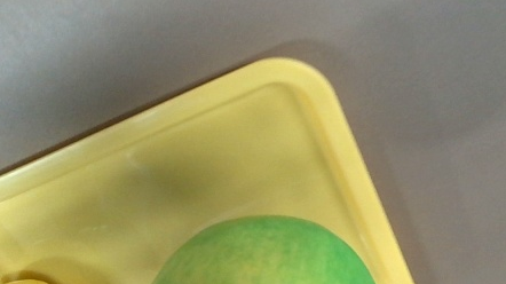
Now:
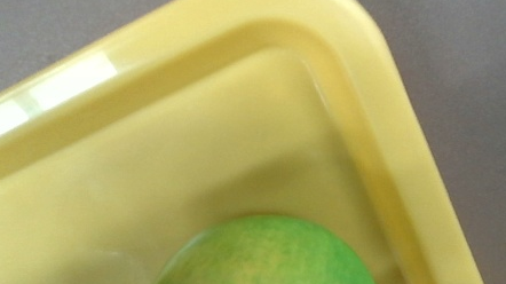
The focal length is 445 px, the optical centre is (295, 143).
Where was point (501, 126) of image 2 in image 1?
[401, 121]
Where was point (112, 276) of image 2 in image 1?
[186, 199]
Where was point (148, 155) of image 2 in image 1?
[210, 135]
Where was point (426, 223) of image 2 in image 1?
[355, 173]
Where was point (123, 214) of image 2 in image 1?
[194, 166]
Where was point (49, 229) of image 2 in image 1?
[152, 174]
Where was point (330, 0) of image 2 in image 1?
[310, 71]
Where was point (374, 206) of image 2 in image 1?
[332, 163]
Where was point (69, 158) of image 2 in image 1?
[166, 136]
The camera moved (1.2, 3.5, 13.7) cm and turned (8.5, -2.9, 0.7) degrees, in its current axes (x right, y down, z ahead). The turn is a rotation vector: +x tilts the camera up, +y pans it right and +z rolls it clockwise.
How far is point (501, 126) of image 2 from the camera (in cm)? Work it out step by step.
In image 1: (401, 121)
Lens distortion: small
Without the rotation = (401, 121) rotated by (-8.5, 2.9, -0.7) degrees = (426, 186)
Disparity in x = 426 − 501 = -75 px
Pixels from centre = 426 − 295 = 131 px
Depth = (focal length × move right − pixels from centre × move ahead) ÷ disparity = (445 × 1.2 − 131 × 13.7) ÷ (-75) = (534 − 1794.7) ÷ (-75) = -1260.7 ÷ (-75) = 16.8 cm
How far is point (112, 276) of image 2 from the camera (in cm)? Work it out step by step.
In image 1: (186, 199)
Lens distortion: small
Without the rotation = (186, 199) rotated by (-8.5, 2.9, -0.7) degrees = (208, 268)
Disparity in x = 208 − 112 = 96 px
Pixels from centre = 208 − 295 = -87 px
Depth = (focal length × move right − pixels from centre × move ahead) ÷ disparity = (445 × 1.2 − (-87) × 13.7) ÷ 96 = (534 − (-1191.9)) ÷ 96 = 1725.9 ÷ 96 = 18.0 cm
